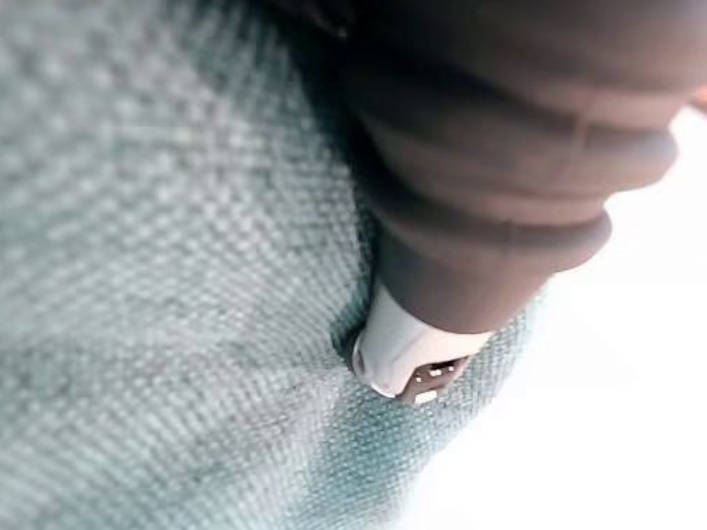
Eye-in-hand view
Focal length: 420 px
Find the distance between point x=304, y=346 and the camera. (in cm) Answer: 8.9 centimeters.
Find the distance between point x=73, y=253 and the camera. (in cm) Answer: 5.6 centimeters.
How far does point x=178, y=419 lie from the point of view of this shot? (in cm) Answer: 7.4 centimeters.
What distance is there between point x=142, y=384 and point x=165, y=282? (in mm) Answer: 19 millimeters.
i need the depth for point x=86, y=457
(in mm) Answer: 66 millimeters.
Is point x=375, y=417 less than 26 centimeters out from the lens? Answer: Yes.
